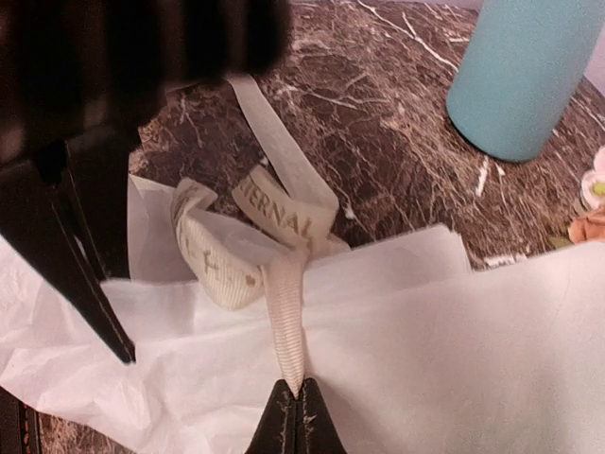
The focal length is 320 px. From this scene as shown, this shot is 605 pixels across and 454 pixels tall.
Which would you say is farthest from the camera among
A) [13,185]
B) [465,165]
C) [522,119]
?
[465,165]

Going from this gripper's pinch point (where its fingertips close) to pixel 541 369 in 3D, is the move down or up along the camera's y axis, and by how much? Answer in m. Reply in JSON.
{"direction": "down", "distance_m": 0.020}

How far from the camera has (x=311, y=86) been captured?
0.895 feet

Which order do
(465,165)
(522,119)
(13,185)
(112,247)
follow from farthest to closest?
(465,165)
(522,119)
(112,247)
(13,185)

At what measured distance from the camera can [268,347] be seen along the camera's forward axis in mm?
104

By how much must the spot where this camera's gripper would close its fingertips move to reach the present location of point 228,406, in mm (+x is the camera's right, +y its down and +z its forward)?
(-24, 11, 8)

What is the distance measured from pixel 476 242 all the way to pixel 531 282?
0.049 metres

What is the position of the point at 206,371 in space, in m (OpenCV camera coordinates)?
(-0.030, 0.050, 0.102)

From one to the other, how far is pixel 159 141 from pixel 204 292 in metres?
0.175

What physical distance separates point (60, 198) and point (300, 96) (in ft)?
0.745

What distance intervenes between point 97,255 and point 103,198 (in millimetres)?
17

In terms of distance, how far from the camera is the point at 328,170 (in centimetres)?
22.1

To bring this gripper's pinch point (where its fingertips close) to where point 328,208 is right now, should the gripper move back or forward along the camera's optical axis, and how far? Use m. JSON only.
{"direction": "forward", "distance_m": 0.096}

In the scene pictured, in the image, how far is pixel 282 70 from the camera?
28.7 cm

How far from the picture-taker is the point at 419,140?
0.238 metres

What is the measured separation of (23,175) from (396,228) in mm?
191

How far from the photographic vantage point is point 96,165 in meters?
0.079

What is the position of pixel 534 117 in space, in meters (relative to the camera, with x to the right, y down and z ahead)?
(0.177, -0.080, 0.183)

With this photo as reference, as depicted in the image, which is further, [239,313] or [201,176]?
[201,176]

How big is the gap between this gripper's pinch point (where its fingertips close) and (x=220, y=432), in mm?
37

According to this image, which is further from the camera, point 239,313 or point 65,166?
point 239,313

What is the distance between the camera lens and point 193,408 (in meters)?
0.102

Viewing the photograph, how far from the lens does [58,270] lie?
75 millimetres

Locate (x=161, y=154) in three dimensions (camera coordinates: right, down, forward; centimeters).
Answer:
(-10.2, -5.6, 23.1)

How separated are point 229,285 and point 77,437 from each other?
0.145 m

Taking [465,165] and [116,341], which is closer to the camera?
[116,341]

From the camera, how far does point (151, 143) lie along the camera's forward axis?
23.8 centimetres
